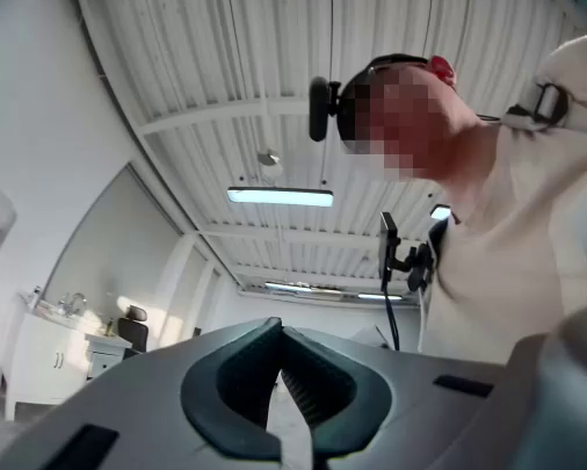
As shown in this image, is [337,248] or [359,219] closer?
[359,219]

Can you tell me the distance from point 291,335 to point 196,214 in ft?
9.997

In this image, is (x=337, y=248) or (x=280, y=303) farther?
(x=280, y=303)

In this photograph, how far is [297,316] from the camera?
14.759ft

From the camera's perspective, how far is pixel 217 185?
226.7 cm

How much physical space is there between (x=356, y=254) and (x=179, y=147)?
3.349 metres

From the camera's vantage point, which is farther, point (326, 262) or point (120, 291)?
point (326, 262)

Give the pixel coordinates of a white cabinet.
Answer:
[51, 358]

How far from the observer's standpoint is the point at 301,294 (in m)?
4.768

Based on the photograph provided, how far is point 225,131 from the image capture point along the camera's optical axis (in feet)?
5.383

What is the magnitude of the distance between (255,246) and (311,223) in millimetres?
1332

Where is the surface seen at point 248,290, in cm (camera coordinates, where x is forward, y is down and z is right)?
(486.4, 163.2, -129.8)

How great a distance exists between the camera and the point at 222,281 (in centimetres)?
408.4

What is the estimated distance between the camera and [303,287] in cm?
434.7

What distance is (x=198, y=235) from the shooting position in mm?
3004

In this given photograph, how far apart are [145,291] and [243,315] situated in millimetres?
2921

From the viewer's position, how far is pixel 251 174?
2089mm

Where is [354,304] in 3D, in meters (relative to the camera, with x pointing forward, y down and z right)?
(4.512, 1.894, 1.695)
